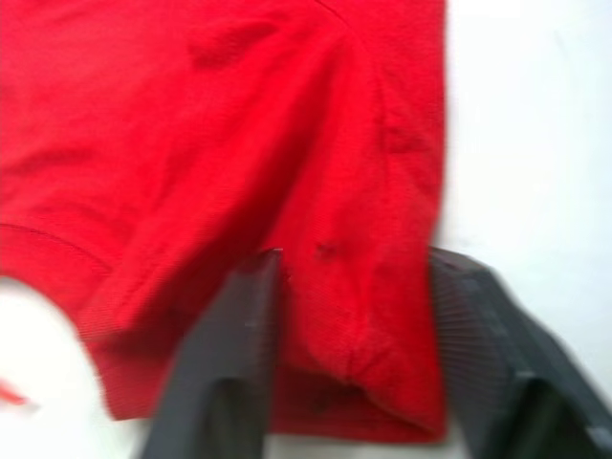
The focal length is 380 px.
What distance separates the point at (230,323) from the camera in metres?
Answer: The distance from the camera to the point at (230,323) is 0.067 metres.
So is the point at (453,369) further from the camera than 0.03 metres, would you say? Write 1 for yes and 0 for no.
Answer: 1
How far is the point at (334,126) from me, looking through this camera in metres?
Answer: By my estimate, the point at (334,126) is 0.104 metres from the camera.
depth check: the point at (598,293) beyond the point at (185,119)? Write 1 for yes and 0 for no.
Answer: 0
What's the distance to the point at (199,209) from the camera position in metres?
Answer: The depth of the point at (199,209) is 0.095 metres.
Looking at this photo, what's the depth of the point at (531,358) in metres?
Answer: The point at (531,358) lies at roughly 0.061 metres from the camera.
